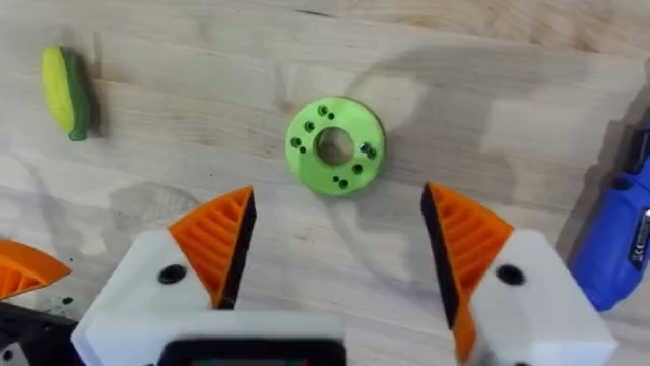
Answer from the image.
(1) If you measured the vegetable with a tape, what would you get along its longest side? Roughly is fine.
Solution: about 91 mm
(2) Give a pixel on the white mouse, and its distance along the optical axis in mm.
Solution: not in view
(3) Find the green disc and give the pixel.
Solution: (333, 145)
